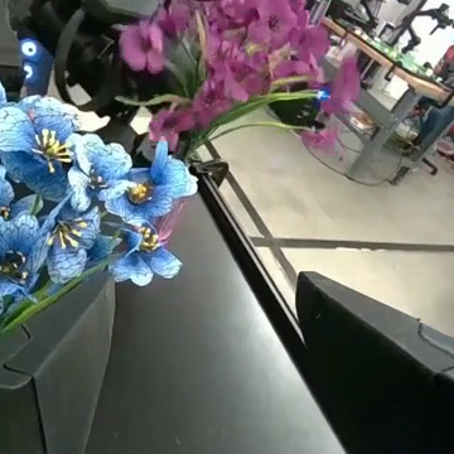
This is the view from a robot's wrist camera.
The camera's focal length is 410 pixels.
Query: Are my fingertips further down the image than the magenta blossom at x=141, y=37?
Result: Yes.
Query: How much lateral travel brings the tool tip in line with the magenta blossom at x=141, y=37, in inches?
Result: Left by 1.5 in.
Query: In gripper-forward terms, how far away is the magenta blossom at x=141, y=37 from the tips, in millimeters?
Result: 260 mm.
